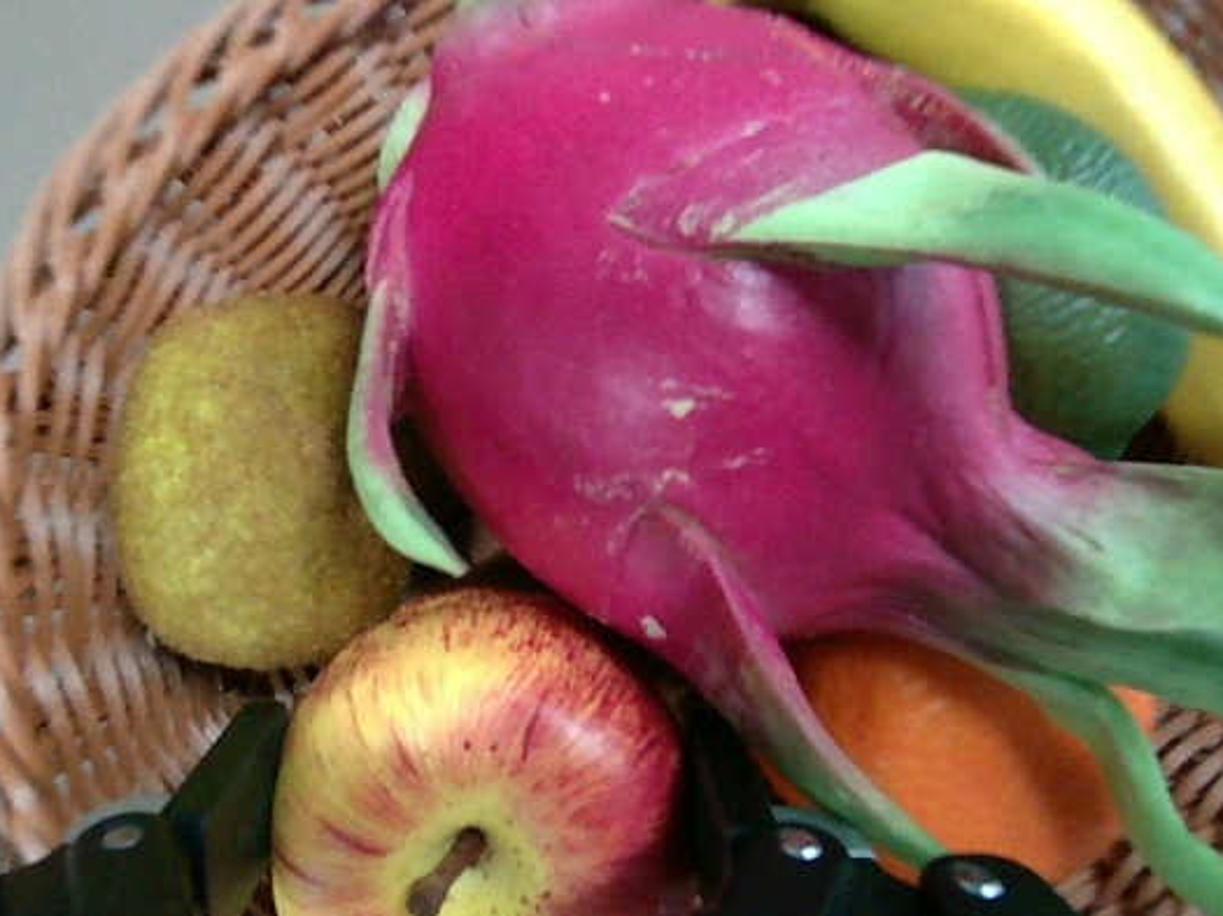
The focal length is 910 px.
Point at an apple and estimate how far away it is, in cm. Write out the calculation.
Pixel: (476, 819)
Edges: (278, 786), (681, 786)
Size in pixels = 681 − 278 = 403 px
Actual size ≈ 6.2 cm
Distance from the camera = focal length × actual size ÷ size in pixels = 910 × 6.2 ÷ 403 = 14.0 cm
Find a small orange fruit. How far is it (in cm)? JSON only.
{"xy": [958, 744], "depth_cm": 14.6}
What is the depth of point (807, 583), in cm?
12.9
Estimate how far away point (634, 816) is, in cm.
13.5
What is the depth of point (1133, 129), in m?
0.193
